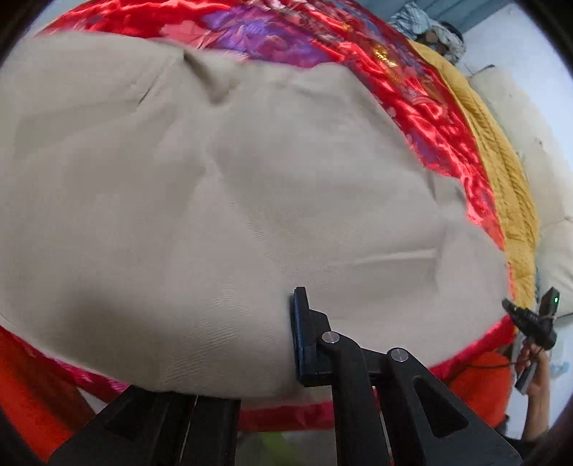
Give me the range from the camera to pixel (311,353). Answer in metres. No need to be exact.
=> 0.07 metres
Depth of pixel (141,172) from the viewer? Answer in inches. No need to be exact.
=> 4 inches
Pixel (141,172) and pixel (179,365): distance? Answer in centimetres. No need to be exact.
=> 9 centimetres
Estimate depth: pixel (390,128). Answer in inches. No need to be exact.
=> 7 inches
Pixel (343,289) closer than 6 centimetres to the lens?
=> No
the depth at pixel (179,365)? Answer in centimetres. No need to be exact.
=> 6 centimetres
